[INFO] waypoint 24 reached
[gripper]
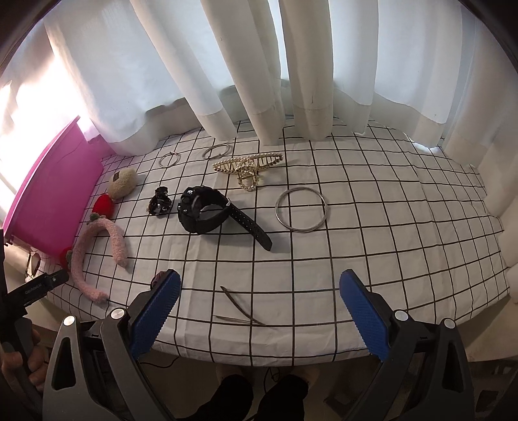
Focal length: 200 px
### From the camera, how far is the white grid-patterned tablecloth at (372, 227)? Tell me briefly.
Roughly 239 millimetres from the viewpoint.

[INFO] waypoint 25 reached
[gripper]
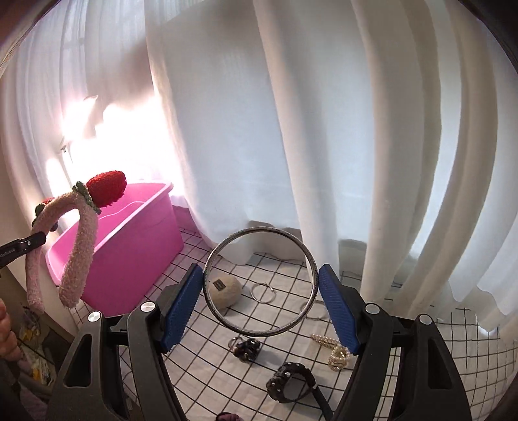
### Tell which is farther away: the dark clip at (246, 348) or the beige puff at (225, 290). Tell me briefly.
That would be the beige puff.

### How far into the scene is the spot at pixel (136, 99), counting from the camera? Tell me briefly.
362 millimetres, roughly.

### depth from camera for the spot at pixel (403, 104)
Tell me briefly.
127 millimetres or so.

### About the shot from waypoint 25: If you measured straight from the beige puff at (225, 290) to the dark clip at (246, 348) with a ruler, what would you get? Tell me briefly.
About 120 millimetres.

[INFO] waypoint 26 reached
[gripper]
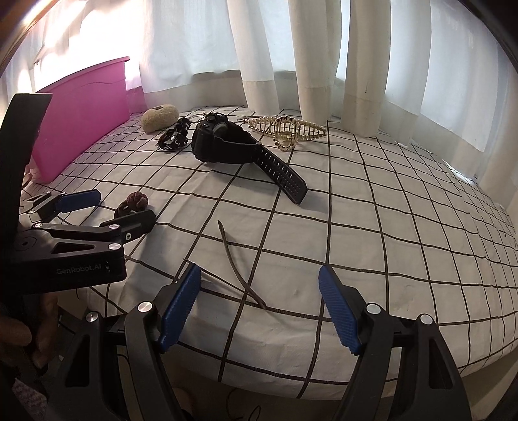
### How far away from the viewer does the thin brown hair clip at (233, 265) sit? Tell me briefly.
Approximately 127 millimetres.

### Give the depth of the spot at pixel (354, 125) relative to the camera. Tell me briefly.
Depth: 282 millimetres.

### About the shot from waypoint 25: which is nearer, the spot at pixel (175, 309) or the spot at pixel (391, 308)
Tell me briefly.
That's the spot at pixel (175, 309).

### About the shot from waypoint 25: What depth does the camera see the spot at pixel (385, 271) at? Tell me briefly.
Approximately 228 millimetres.

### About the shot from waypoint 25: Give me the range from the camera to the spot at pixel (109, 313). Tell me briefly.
Around 297 millimetres.

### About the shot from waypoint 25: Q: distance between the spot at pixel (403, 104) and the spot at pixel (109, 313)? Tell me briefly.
The distance is about 572 millimetres.

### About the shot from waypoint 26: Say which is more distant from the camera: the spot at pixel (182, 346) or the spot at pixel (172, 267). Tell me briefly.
It would be the spot at pixel (172, 267).

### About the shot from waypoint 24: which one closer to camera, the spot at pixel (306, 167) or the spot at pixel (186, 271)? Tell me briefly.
Closer: the spot at pixel (186, 271)

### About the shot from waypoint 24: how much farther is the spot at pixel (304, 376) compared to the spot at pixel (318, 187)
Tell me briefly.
Just about 346 millimetres.

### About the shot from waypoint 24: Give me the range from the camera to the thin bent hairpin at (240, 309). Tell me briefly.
Its depth is about 212 millimetres.

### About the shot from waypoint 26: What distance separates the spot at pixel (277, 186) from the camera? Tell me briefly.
188 millimetres.

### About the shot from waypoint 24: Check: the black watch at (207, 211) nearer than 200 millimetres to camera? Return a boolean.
False

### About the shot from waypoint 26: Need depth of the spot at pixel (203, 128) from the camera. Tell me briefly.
About 169 millimetres from the camera.

